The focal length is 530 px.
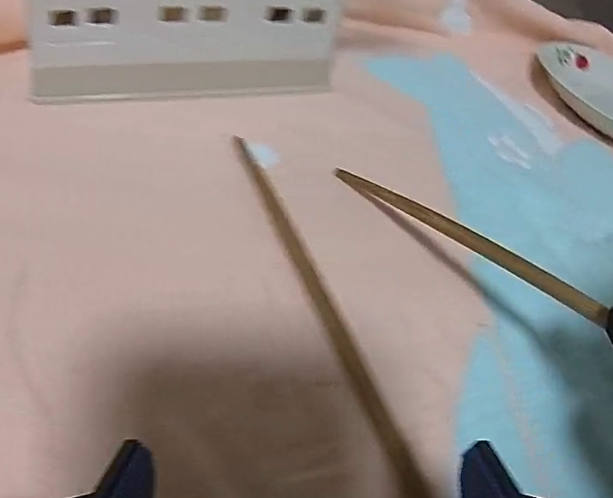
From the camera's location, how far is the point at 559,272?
0.813ft

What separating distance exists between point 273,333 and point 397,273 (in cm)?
6.5

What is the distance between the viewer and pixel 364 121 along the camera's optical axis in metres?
0.32

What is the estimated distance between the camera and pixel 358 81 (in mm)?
362

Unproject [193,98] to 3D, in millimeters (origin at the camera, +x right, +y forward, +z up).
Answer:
(-67, 304, 92)

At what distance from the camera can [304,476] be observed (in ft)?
0.50

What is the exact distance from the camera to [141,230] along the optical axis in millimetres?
216

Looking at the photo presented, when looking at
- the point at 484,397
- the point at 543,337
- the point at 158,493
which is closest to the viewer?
the point at 158,493

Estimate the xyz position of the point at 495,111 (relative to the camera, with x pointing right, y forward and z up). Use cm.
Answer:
(14.3, 37.8, 10.8)

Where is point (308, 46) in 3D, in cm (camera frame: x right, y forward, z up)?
(0.1, 31.3, 12.7)

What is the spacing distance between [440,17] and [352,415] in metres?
0.41

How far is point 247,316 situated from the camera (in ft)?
0.63

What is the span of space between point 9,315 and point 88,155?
10.4 centimetres

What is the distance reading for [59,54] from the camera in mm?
264

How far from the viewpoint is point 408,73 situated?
39.4 cm

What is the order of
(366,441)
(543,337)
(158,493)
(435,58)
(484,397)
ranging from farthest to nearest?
1. (435,58)
2. (543,337)
3. (484,397)
4. (366,441)
5. (158,493)

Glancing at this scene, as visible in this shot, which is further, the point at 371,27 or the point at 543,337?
the point at 371,27

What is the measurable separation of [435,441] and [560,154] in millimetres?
267

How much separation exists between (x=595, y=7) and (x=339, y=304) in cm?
53.7

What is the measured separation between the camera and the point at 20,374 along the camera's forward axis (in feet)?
0.51

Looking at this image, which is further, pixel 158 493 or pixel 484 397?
pixel 484 397

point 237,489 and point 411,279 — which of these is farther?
point 411,279
